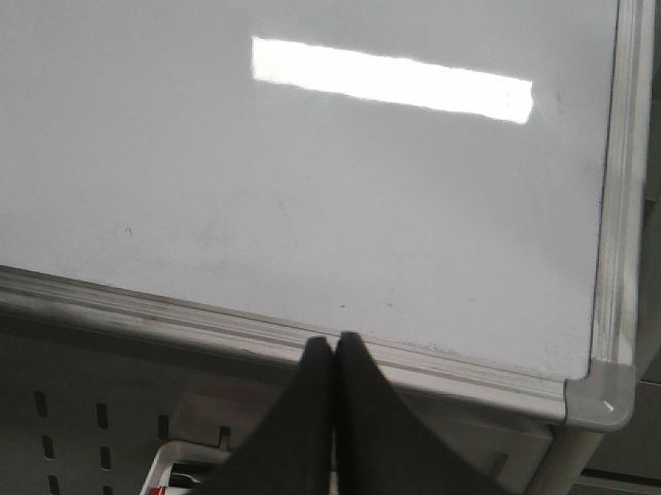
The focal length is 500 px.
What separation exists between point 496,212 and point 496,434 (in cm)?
11.0

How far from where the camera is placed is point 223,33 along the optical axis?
262 millimetres

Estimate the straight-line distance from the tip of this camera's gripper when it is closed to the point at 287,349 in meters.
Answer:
0.117

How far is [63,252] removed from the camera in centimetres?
23.9

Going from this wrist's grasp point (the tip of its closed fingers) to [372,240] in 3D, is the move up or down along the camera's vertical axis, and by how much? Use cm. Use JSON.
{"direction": "up", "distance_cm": 3.0}

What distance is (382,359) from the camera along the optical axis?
226mm

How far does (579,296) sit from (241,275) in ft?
0.530

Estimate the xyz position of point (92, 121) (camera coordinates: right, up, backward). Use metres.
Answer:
(-0.119, 0.057, -0.251)

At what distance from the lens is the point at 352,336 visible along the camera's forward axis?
0.370 ft

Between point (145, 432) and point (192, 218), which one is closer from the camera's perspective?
point (192, 218)

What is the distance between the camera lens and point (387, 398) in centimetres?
8.6

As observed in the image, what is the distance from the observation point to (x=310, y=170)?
25.0 centimetres

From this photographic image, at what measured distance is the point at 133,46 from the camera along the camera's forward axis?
259mm

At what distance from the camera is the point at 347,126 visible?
0.256 meters

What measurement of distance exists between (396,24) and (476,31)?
4.2cm

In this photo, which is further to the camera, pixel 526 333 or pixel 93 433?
pixel 93 433

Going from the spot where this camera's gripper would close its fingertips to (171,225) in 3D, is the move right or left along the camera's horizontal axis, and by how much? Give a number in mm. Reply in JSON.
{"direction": "left", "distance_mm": 79}

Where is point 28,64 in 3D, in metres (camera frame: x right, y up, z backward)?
(-0.153, 0.086, -0.255)

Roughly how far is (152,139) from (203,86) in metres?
0.037

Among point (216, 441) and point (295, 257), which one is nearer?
point (295, 257)

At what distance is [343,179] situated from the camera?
25.1 cm

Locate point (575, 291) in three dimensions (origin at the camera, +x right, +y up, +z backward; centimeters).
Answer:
(11.5, -2.6, -24.3)

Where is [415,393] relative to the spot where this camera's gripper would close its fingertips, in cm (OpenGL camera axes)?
(3.5, -3.7, -10.7)

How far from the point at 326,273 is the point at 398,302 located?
0.121 feet

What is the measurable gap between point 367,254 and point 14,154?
17.7 centimetres
